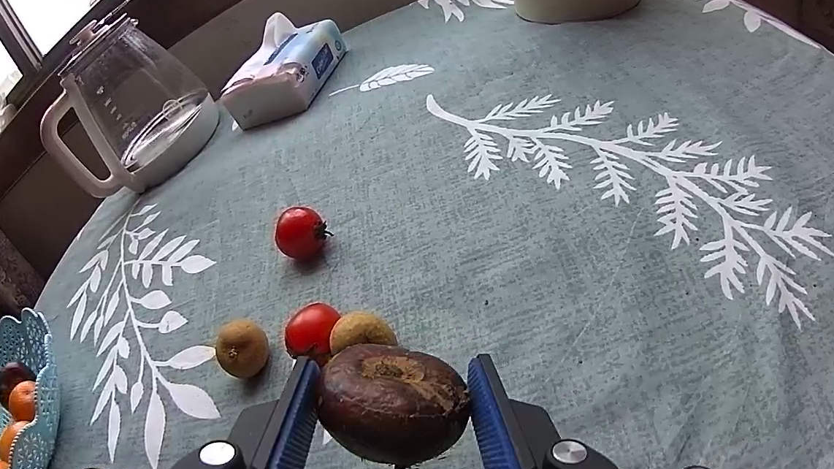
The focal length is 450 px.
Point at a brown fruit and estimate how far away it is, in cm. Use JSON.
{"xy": [391, 405], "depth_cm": 10.1}
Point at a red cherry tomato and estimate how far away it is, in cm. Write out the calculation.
Pixel: (301, 234)
Endpoints: (281, 214), (319, 252)
Apparent size = sqrt((319 - 281)^2 + (252 - 214)^2) = 54 px
Physical size: about 3.0 cm
Distance from the camera = focal length * physical size / apparent size = 450 * 3.0 / 54 = 25.0 cm
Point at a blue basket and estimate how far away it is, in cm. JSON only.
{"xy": [25, 339], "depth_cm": 29.2}
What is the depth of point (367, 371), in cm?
11.0
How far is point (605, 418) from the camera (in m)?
0.131
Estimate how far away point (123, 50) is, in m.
0.396
